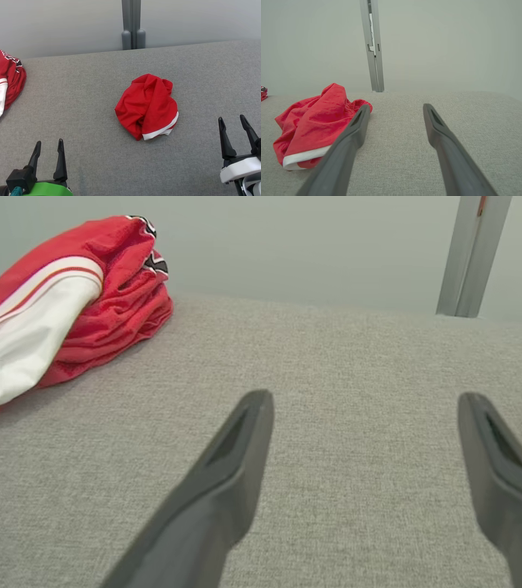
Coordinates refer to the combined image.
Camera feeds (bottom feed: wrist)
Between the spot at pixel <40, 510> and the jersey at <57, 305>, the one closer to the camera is the spot at pixel <40, 510>.
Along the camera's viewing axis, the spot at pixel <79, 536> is 23.6 cm out.
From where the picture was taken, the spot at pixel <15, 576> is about 22.3 cm away.
